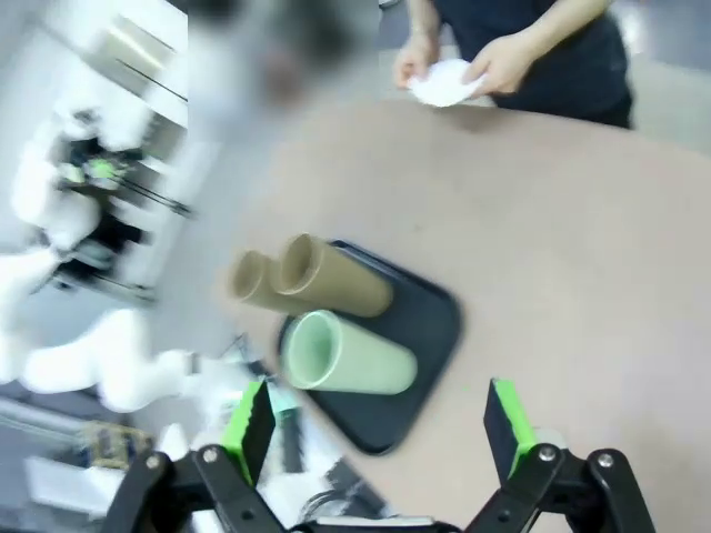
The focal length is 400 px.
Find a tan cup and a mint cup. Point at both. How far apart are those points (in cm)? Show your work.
Tan cup: pixel (317, 274), depth ≈ 48.4 cm
Mint cup: pixel (344, 347), depth ≈ 41.9 cm
Offset across the image ≈ 8.5 cm
Depth offset = 48.4 - 41.9 = 6.5 cm
Distance = sqrt(offset across the image^2 + depth offset^2) = sqrt(8.5^2 + 6.5^2) = 10.7 cm
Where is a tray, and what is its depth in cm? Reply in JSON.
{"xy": [420, 321], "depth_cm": 54.8}
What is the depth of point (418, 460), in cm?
48.0
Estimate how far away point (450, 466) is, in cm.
44.7
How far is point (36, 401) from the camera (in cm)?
365.8
